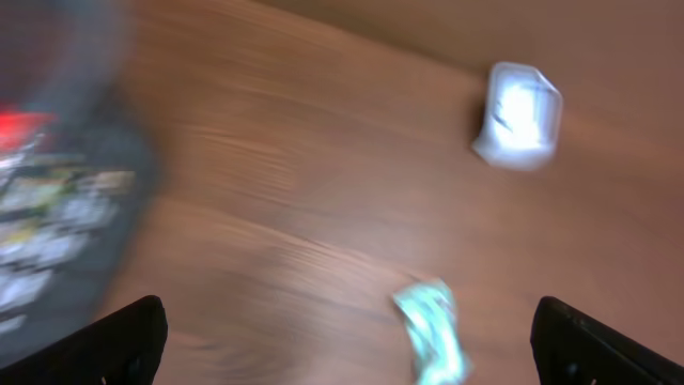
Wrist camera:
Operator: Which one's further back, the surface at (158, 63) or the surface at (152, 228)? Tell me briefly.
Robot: The more distant is the surface at (158, 63).
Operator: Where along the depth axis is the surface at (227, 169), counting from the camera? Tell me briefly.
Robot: 51.3 cm from the camera.
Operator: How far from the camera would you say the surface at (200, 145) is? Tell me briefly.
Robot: About 51.8 cm from the camera.
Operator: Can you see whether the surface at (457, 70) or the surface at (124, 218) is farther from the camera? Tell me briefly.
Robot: I think the surface at (457, 70).
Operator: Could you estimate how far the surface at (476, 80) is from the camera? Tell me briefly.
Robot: Roughly 62.7 cm.
